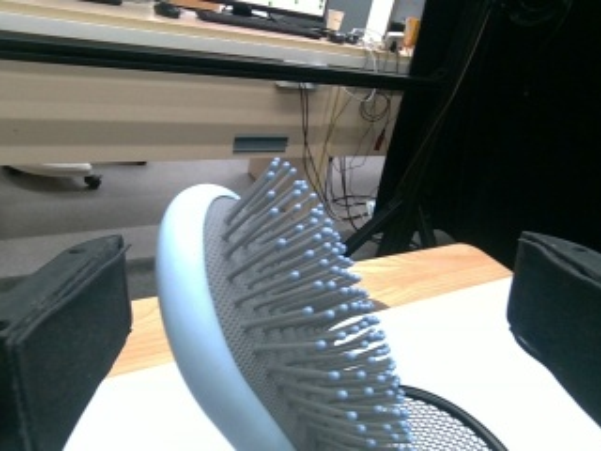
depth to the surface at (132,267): 131 cm
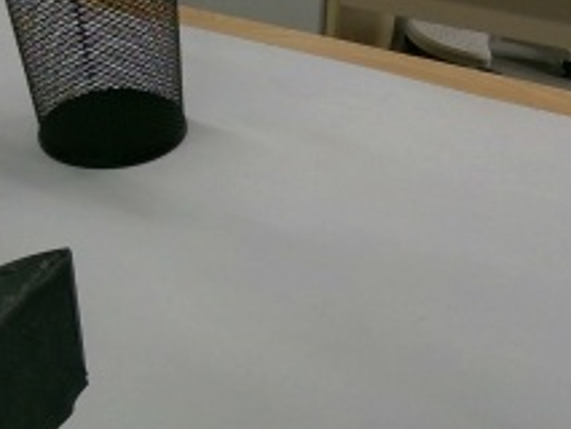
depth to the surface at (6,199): 28 cm
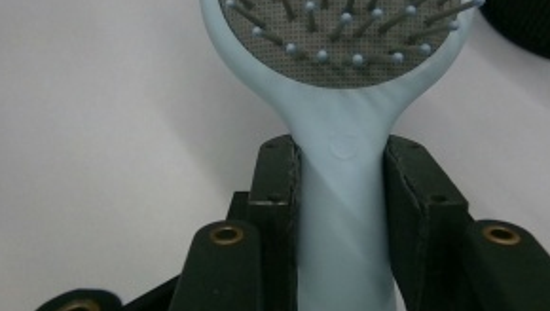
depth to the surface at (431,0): 7 cm
